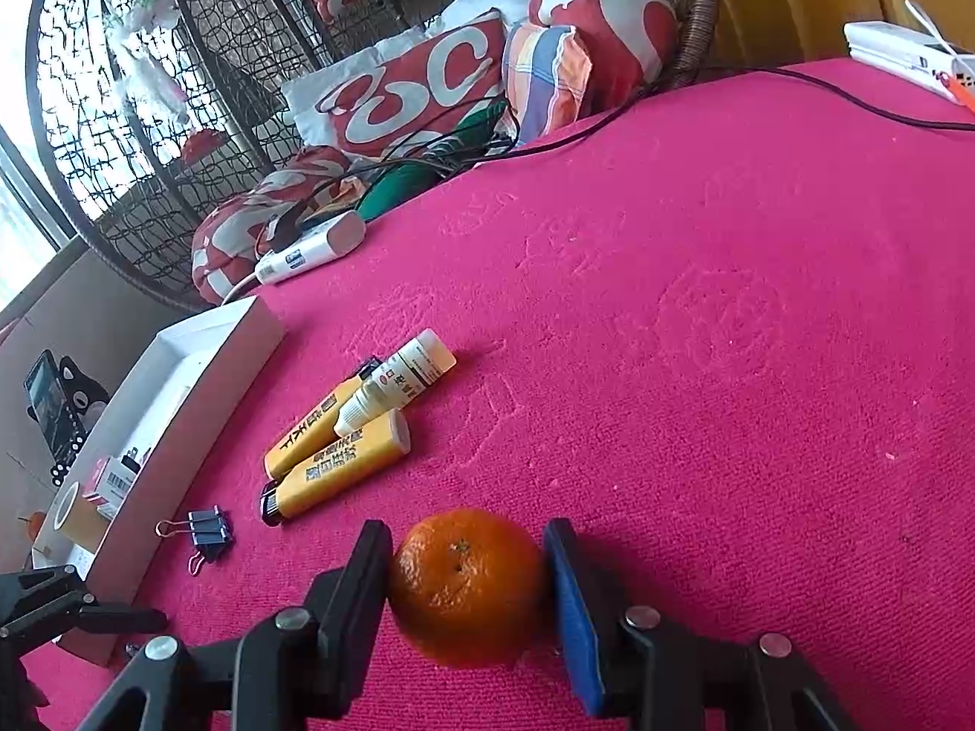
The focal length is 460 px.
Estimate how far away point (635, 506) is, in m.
0.124
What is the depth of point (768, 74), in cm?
24.6
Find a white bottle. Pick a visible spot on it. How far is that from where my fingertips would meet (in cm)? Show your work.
Where the fingertips would meet: pixel (469, 538), depth ≈ 12.9 cm
White bottle: pixel (423, 360), depth ≈ 19.3 cm
Forward = object depth − fingertip depth = 19.3 − 12.9 = 6.4 cm
Right of the fingertips ≈ -1.9 cm
Down from the fingertips ≈ -5.8 cm
Straight-line distance = √(forward² + right² + down²) = √(6.4² + (-1.9)² + (-5.8)²) = 8.8 cm
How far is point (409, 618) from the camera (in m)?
0.099
